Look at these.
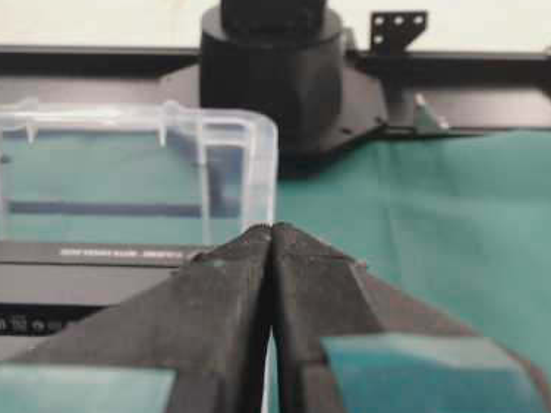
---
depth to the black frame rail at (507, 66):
692 mm
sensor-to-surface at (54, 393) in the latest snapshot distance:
64 mm
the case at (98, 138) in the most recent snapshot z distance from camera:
434 mm
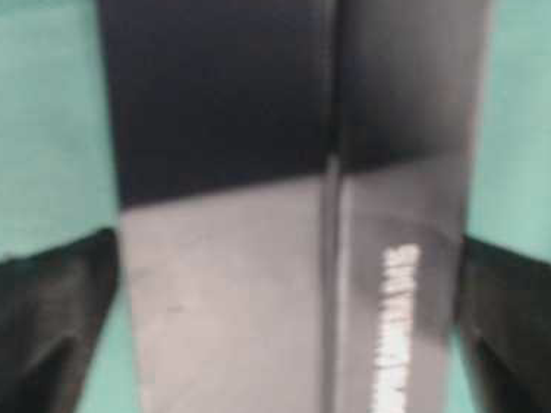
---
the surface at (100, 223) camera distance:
231 mm
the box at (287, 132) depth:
123 mm
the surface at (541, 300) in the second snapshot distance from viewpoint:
117 mm
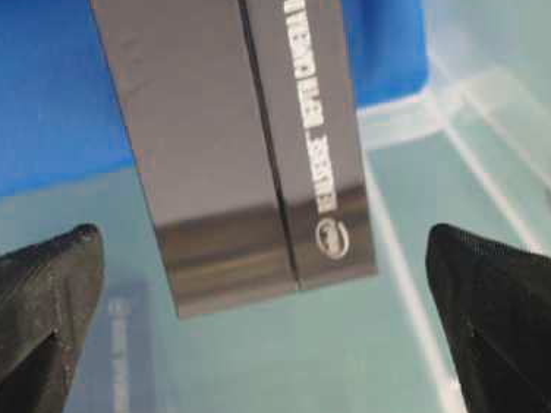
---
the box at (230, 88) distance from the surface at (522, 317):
105 mm
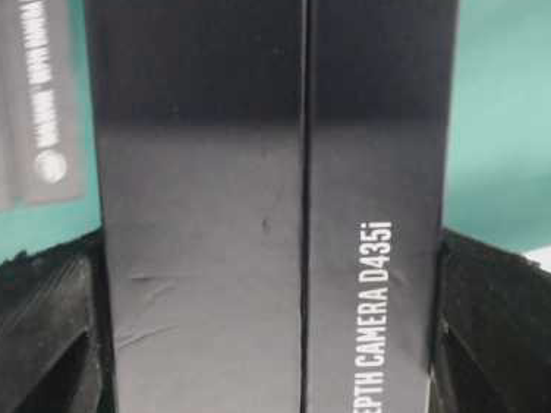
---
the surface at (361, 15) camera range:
130 mm
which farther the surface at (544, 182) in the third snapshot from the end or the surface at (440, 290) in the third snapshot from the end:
the surface at (544, 182) in the third snapshot from the end
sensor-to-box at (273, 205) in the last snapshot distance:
139 mm
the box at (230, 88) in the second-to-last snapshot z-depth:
207 mm
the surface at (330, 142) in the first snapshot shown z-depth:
601 mm
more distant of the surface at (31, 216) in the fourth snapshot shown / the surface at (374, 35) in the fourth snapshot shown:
the surface at (31, 216) in the fourth snapshot shown
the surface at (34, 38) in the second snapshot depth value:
204 mm
